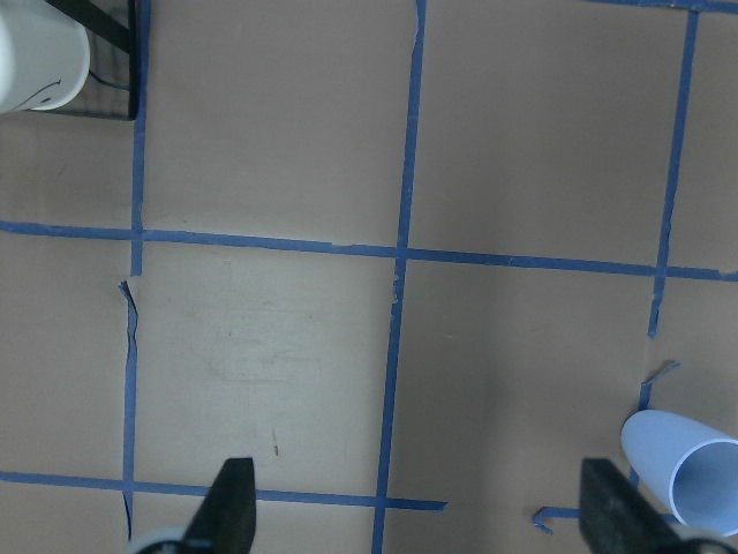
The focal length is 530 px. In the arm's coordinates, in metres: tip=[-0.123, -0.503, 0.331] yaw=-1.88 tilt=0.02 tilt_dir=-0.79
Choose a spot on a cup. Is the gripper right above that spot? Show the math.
Cup: at (44, 45)
Going straight down, the gripper lands at: (382, 310)
Gap right in the image ≈ -0.227 m
Gap up in the image ≈ 0.199 m
Image right, in the arm's axes = (cos(yaw), sin(yaw)) = (cos(-1.88), sin(-1.88)) = (-0.304, -0.953)
Image up, in the arm's axes = (-sin(yaw), cos(yaw)) = (0.953, -0.304)
Move = gap right * image right + gap up * image up = -0.227 * (-0.304, -0.953) + 0.199 * (0.953, -0.304) = (0.259, 0.156) m
Target = tip + move = (-0.123, -0.503) + (0.259, 0.156) = (0.136, -0.347) m
Length of the move = sqrt(0.259^2 + 0.156^2) = 0.302 m
Lined up (within 0.02 m)? 0.302 >= 0.02, so no
